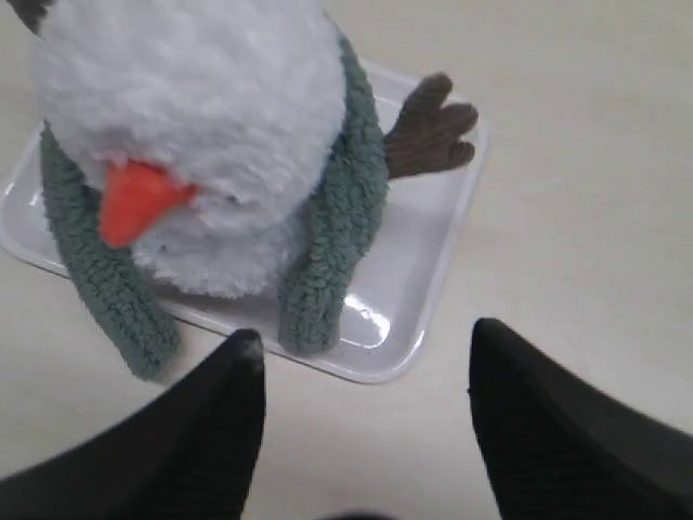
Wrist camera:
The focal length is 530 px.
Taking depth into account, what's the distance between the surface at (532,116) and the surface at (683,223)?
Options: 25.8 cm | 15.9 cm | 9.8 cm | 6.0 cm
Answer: 9.8 cm
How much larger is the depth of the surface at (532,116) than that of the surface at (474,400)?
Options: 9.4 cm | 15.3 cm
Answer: 15.3 cm
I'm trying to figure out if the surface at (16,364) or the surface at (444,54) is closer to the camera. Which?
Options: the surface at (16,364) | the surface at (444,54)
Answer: the surface at (16,364)
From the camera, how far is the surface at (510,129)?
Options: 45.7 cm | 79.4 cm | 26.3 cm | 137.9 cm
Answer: 26.3 cm
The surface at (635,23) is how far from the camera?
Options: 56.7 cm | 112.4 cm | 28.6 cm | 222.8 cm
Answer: 28.6 cm
